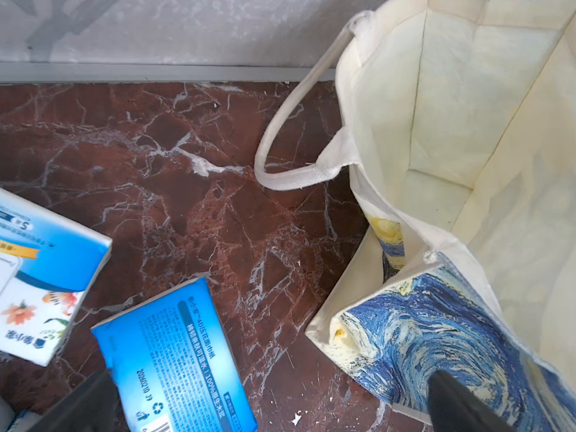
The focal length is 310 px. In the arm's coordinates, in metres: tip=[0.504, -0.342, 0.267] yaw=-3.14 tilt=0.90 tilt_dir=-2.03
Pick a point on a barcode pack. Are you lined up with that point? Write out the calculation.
Barcode pack: at (173, 378)
Spot straight below the gripper: (164, 345)
Error right in the image ≈ 0.009 m
Error up in the image ≈ -0.022 m
Image right, in the arm's axes = (cos(yaw), sin(yaw)) = (cos(-3.14), sin(-3.14)) = (-1.000, -0.002)
Image up, in the arm's axes = (-sin(yaw), cos(yaw)) = (0.002, -1.000)
Move = error right × image right + error up × image up = 0.009 × (-1.000, -0.002) + (-0.022) × (0.002, -1.000) = (-0.009, 0.022) m
Target = tip + move = (0.504, -0.342) + (-0.009, 0.022) = (0.495, -0.320) m
Distance to move = √((-0.009)² + 0.022²) = 0.024 m
Lined up (within 0.02 m)? 0.024 ≥ 0.02, so no
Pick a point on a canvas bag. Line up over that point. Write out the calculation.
Canvas bag: at (505, 128)
Spot straight below the gripper: (164, 345)
Error right in the image ≈ 0.370 m
Error up in the image ≈ 0.230 m
Image right, in the arm's axes = (cos(yaw), sin(yaw)) = (cos(-3.14), sin(-3.14)) = (-1.000, -0.002)
Image up, in the arm's axes = (-sin(yaw), cos(yaw)) = (0.002, -1.000)
Move = error right × image right + error up × image up = 0.370 × (-1.000, -0.002) + 0.230 × (0.002, -1.000) = (-0.370, -0.231) m
Target = tip + move = (0.504, -0.342) + (-0.370, -0.231) = (0.134, -0.573) m
Distance to move = √((-0.370)² + (-0.231)²) = 0.436 m
Lined up to begin with (within 0.02 m)? 0.436 ≥ 0.02, so no
